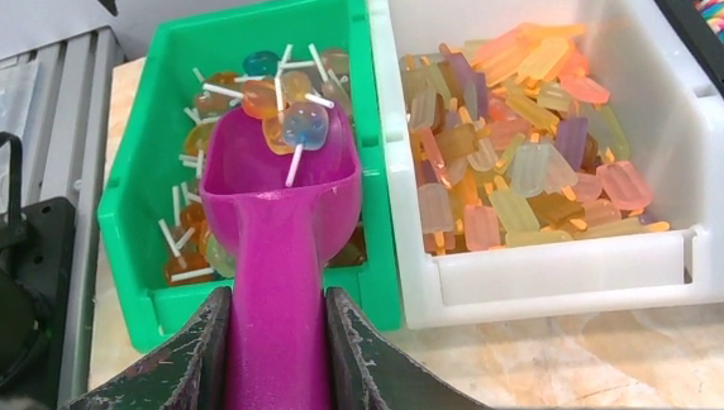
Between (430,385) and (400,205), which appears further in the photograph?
(400,205)

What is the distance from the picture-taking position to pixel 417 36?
319mm

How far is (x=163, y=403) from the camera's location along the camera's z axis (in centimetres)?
7.2

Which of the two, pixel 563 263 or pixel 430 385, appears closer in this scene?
pixel 430 385

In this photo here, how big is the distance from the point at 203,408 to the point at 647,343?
0.698 ft

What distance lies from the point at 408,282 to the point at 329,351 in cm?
11.1

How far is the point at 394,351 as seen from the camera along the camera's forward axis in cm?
10.2

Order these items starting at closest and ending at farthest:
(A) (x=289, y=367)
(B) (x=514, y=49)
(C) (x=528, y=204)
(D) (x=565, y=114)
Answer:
(A) (x=289, y=367) → (C) (x=528, y=204) → (D) (x=565, y=114) → (B) (x=514, y=49)

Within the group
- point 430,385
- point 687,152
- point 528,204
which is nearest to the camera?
point 430,385

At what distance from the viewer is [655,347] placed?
234 mm

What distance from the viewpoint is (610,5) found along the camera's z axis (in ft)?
0.878

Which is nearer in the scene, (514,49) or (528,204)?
(528,204)

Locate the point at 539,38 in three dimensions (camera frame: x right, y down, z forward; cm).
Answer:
(9.5, -9.0, 31.2)

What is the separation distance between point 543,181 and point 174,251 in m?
0.176

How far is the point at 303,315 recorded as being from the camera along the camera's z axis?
0.120 metres

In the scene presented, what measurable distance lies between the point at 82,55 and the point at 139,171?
27.4cm

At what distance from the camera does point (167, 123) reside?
280 mm

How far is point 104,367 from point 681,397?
0.254 m

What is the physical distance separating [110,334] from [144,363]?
210mm

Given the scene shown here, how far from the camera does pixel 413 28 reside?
1.036 feet

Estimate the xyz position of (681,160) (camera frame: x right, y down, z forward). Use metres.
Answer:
(0.119, -0.017, 0.219)

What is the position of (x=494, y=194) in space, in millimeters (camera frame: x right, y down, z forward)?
(61, -5, 264)

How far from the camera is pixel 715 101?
208 mm
